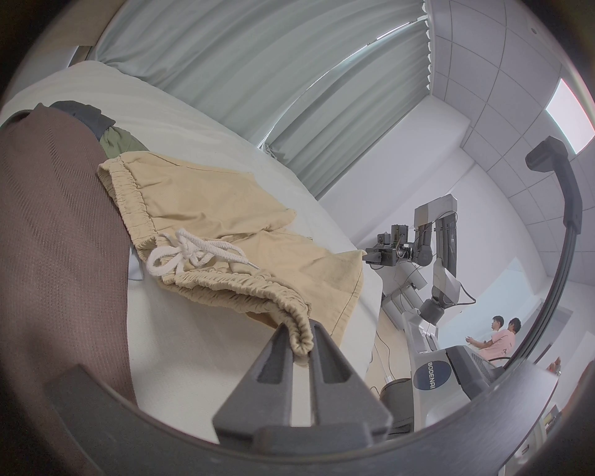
### Which one is deeper in the image, the spot at [212, 229] or the spot at [385, 150]?
Farther: the spot at [385, 150]

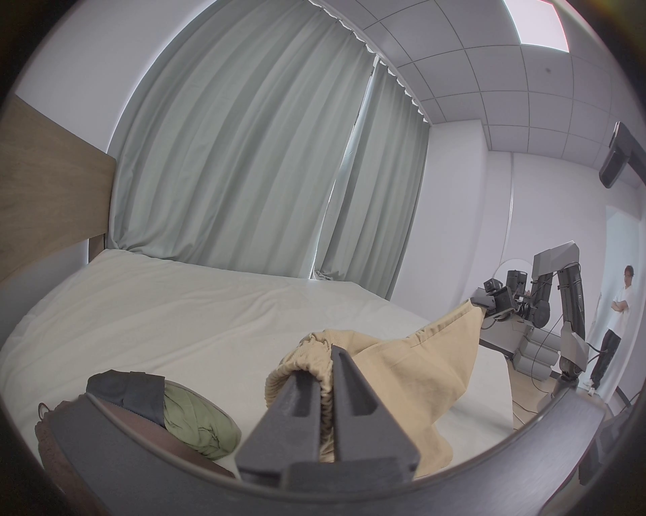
### Which one is deeper in the image, the spot at [287, 254] or the spot at [242, 257]?
Farther: the spot at [287, 254]

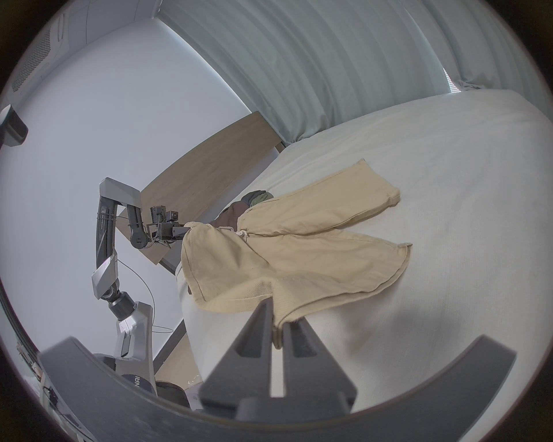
### Which one is deeper in the image, the spot at [261, 121] or the spot at [280, 189]?
Farther: the spot at [261, 121]

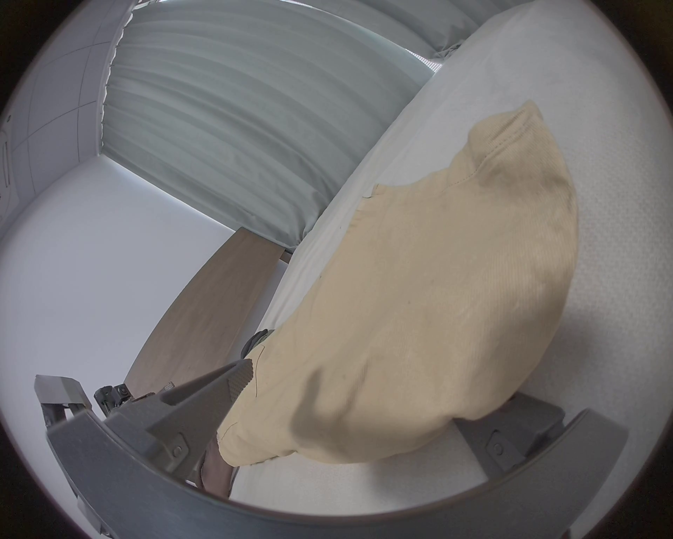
### Which one is deeper in the image, the spot at [172, 220] or the spot at [369, 174]?
Farther: the spot at [172, 220]

